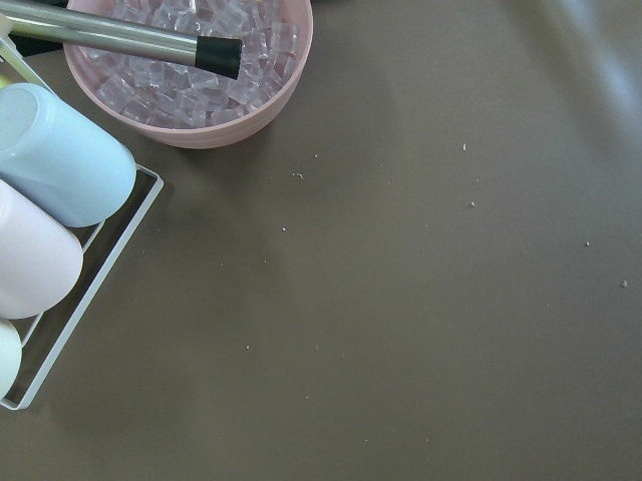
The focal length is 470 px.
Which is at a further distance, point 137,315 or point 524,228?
point 524,228

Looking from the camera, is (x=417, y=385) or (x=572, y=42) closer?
(x=417, y=385)

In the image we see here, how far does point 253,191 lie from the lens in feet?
1.437

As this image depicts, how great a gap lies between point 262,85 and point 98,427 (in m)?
0.319

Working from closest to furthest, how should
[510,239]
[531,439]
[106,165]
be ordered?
1. [106,165]
2. [531,439]
3. [510,239]

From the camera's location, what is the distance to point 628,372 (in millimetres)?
410

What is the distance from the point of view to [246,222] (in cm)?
43.0

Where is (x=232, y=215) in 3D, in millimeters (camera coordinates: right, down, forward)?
(-82, -25, 431)

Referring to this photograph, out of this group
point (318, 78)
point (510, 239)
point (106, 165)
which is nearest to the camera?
point (106, 165)

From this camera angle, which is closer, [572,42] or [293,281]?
[293,281]

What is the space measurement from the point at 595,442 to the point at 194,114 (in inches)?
17.39

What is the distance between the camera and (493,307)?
42.0 centimetres

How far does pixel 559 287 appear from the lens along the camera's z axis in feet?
1.401

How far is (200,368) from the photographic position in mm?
396

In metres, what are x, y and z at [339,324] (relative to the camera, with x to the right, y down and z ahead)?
(0.016, 0.071, 0.410)

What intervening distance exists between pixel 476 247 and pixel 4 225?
0.366 meters

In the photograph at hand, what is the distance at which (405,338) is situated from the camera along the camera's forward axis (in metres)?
0.410

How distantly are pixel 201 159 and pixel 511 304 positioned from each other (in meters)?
0.316

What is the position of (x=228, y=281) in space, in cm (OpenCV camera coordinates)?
(-8.3, 3.4, 41.6)

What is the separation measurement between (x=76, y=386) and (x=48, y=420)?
0.109 ft

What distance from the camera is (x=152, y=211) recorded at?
1.407 ft

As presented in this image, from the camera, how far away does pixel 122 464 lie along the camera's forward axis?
1.229 feet

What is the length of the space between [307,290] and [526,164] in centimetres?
24.7
